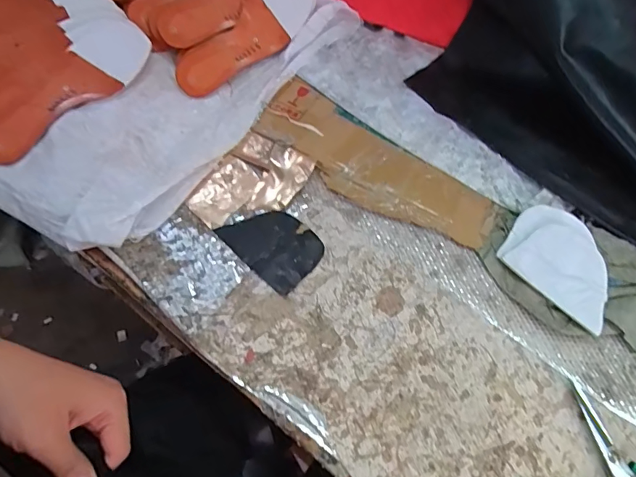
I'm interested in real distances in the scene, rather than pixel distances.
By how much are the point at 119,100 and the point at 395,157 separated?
0.358m

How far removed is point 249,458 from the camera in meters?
0.495

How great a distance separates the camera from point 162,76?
23.89 inches

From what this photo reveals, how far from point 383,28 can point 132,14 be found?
13.63 inches

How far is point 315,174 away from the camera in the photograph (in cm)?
55.4

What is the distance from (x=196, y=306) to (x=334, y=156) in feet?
0.809

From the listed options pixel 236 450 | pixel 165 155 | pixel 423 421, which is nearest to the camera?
pixel 423 421

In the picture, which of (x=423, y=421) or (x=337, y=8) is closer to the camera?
(x=423, y=421)

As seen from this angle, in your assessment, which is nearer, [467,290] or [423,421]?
[423,421]

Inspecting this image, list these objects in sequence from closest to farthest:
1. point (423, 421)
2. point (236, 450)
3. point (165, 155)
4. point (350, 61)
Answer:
1. point (423, 421)
2. point (236, 450)
3. point (165, 155)
4. point (350, 61)

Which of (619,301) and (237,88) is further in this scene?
(237,88)

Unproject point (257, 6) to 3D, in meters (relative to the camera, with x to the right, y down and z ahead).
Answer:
(-0.082, -0.320, 0.623)

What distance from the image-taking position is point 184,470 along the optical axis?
0.458 metres

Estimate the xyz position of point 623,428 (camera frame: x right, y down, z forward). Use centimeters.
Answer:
(30.5, 19.0, 42.2)

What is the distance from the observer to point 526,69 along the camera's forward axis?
0.560 meters

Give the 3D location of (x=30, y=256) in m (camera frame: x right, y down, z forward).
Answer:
(-0.784, 0.049, 1.286)

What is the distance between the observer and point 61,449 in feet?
1.083

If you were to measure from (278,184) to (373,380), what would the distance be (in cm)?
25.4

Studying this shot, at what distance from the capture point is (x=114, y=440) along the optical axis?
13.82 inches

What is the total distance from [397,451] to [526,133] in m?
0.417

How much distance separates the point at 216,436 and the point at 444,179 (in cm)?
39.6

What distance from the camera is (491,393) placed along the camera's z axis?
44.0 centimetres

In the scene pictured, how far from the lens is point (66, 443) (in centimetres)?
33.3
